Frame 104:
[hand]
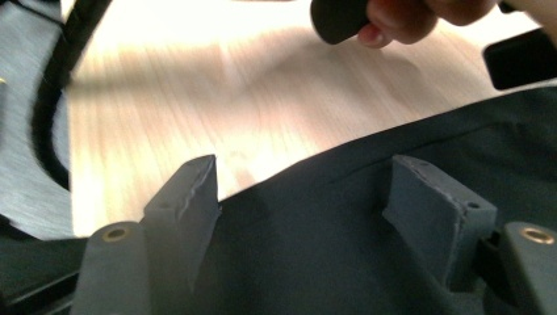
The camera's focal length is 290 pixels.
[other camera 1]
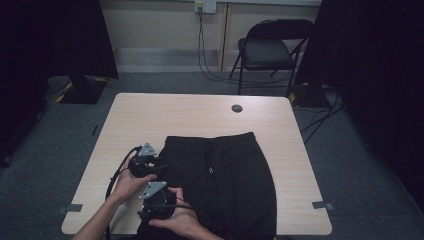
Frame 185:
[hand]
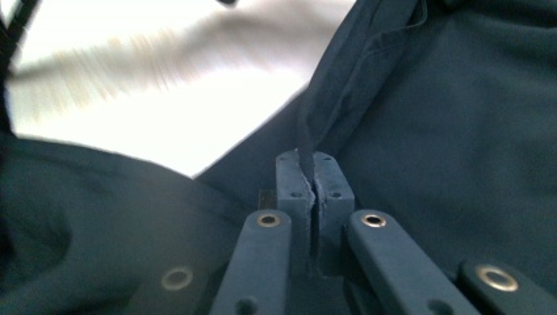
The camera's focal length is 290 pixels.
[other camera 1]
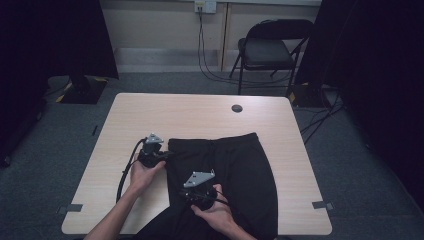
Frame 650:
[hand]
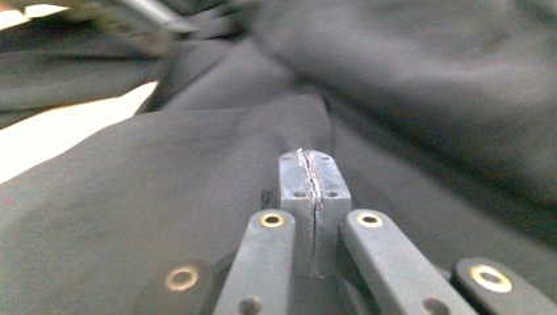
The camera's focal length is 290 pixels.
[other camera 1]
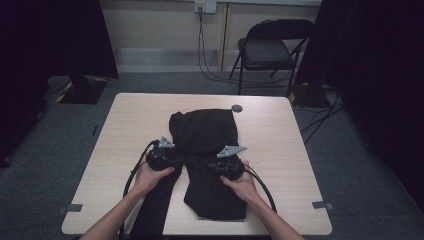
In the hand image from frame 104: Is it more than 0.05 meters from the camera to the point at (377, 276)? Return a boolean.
True
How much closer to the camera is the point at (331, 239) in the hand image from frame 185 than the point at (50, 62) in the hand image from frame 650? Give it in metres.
0.098 meters
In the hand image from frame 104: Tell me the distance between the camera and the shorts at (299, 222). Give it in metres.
0.099 meters
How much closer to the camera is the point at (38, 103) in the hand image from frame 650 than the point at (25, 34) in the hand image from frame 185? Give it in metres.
0.046 meters
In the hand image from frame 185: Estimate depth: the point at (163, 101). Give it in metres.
0.168 meters
